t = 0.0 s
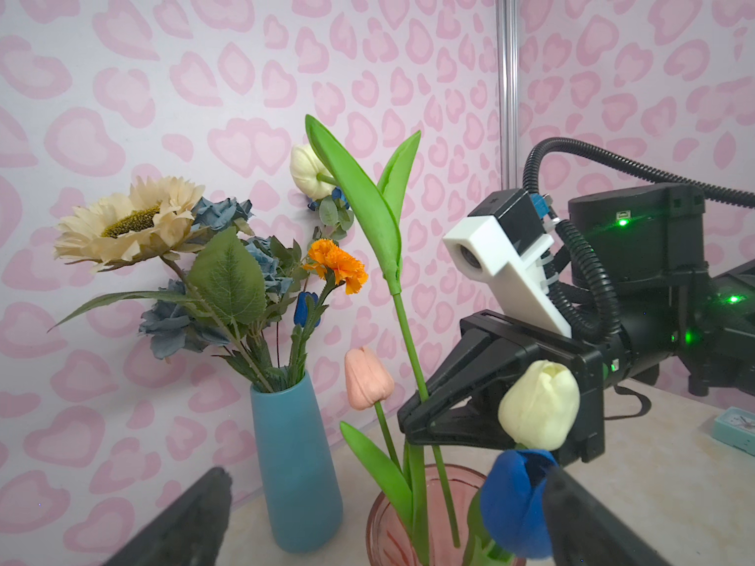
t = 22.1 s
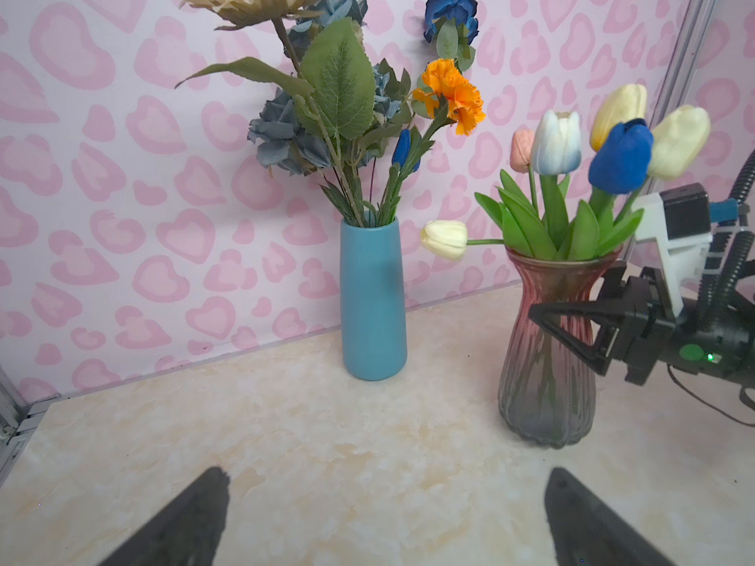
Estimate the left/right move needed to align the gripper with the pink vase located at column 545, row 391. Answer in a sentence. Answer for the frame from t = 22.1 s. The lateral shift required before the jaws line up with the pink vase located at column 545, row 391 is 17.9 cm right.
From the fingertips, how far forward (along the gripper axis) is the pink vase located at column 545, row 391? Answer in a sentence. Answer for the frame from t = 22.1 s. The forward offset of the pink vase located at column 545, row 391 from the gripper's fingertips along the tool axis is 21.3 cm.
